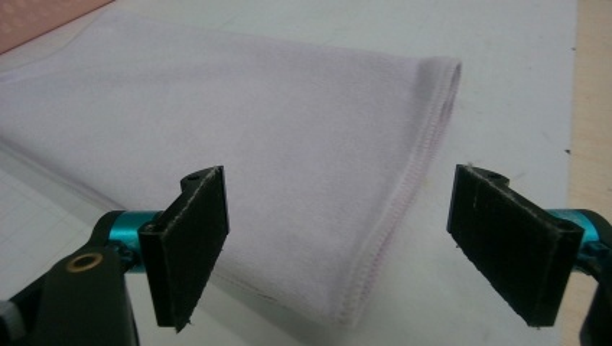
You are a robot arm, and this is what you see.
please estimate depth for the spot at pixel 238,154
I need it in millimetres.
I'd estimate 213 millimetres.

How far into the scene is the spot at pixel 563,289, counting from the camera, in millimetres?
The camera is 67 millimetres from the spot at pixel 563,289.

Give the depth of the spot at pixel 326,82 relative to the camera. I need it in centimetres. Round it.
Somewhere near 26 centimetres.

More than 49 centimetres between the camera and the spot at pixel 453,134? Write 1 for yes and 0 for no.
0

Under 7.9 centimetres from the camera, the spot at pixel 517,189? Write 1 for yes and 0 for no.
0

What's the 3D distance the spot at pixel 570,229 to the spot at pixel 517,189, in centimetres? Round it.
Somewhere around 12 centimetres.

